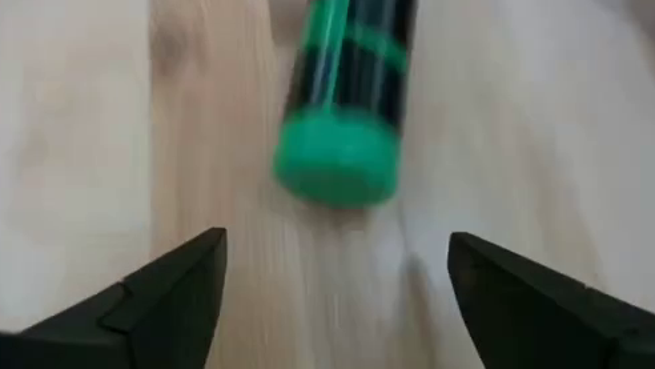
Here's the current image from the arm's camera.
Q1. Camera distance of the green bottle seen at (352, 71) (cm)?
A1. 11 centimeters

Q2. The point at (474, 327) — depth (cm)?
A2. 10 centimeters

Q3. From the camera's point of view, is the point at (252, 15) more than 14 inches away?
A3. no

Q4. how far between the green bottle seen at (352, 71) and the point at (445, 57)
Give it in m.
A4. 0.05 meters

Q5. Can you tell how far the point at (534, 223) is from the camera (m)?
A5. 0.13 meters

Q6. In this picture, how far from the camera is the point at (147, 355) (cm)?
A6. 6 centimeters

